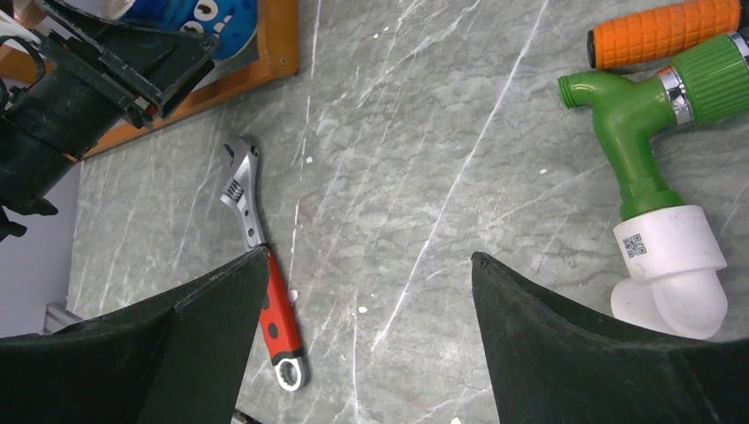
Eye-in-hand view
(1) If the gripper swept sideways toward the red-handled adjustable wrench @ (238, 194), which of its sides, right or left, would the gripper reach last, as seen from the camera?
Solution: left
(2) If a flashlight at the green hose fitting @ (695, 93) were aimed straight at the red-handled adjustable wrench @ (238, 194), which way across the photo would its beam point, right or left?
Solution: left
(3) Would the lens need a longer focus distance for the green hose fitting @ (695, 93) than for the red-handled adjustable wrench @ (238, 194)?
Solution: no
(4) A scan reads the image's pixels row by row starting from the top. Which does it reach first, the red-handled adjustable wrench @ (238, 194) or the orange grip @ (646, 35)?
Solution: the orange grip
